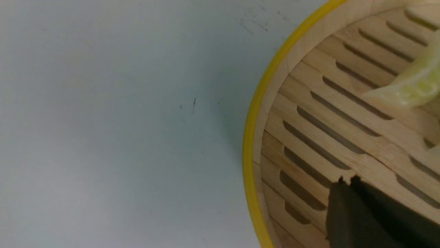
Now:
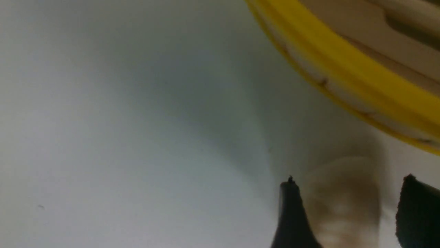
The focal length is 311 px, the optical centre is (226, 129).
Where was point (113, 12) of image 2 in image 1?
[180, 186]
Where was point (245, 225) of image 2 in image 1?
out of view
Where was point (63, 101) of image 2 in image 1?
[138, 233]
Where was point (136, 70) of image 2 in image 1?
[187, 224]
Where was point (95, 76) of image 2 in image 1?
[161, 222]
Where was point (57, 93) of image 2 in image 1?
[135, 227]
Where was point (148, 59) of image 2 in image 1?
[195, 219]
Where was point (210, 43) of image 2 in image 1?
[233, 219]
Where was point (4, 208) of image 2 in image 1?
out of view
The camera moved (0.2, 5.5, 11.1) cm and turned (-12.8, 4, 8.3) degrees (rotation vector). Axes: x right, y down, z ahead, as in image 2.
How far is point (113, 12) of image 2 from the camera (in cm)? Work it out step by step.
In image 1: (180, 186)
Lens distortion: small
With the camera's turn undone = (180, 186) rotated by (12.8, -4, -8.3) degrees = (162, 124)
Parallax in y = 124 - 12 = 112 px
Pixels from centre = 124 - 129 = -5 px
Depth = (focal length * move down - pixels from centre * move ahead) / parallax = (311 * 5.5 - (-5) * 11.1) / 112 = (1710.5 - (-55.5)) / 112 = 1766 / 112 = 15.8 cm
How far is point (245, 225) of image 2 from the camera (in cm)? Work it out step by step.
In image 1: out of view, so can't triangulate
Depth by eye: about 14.8 cm
